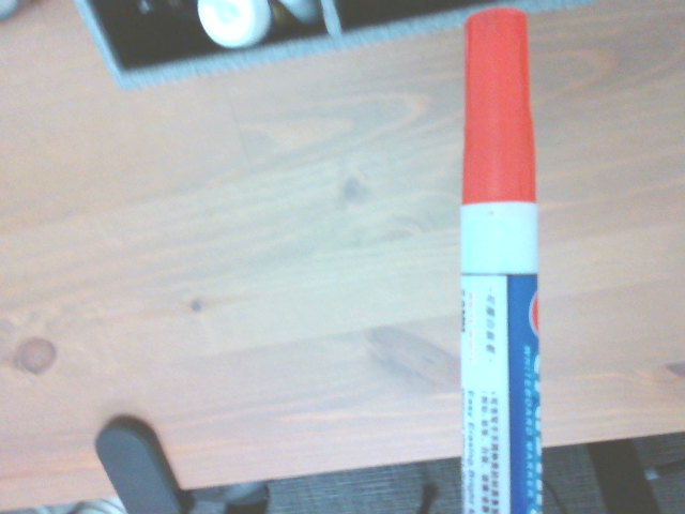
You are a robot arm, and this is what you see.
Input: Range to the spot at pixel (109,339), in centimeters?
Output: 38.7
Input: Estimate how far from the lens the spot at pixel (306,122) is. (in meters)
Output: 0.324
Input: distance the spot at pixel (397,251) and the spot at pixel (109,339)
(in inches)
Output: 7.1
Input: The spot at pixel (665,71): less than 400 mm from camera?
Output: yep
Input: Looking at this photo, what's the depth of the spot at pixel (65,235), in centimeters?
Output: 36.7
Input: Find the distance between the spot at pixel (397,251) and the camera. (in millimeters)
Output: 338
